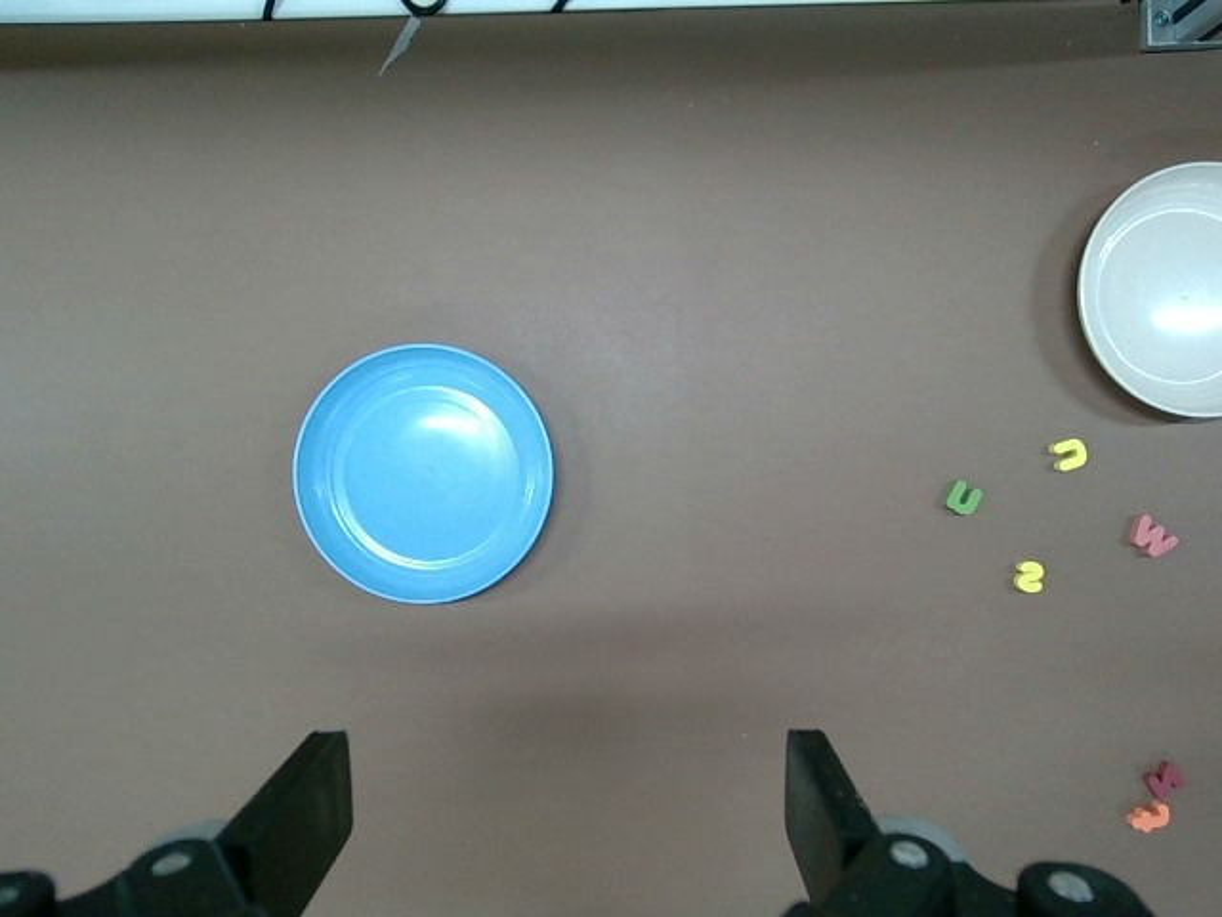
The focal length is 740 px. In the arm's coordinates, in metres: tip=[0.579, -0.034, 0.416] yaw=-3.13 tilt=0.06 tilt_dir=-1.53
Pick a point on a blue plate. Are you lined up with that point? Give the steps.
Blue plate: at (422, 459)
Going straight down, the gripper lands at: (606, 528)
Error right in the image ≈ -0.142 m
Error up in the image ≈ 0.057 m
Image right, in the arm's axes = (cos(yaw), sin(yaw)) = (cos(-3.13), sin(-3.13)) = (-1.000, -0.012)
Image up, in the arm's axes = (-sin(yaw), cos(yaw)) = (0.012, -1.000)
Move = error right · image right + error up · image up = -0.142 · (-1.000, -0.012) + 0.057 · (0.012, -1.000) = (0.143, -0.055) m
Goal = tip + move = (0.579, -0.034) + (0.143, -0.055) = (0.722, -0.089) m
Length of the move = √(0.143² + (-0.055)²) = 0.153 m
Lined up (within 0.02 m)? 0.153 ≥ 0.02, so no
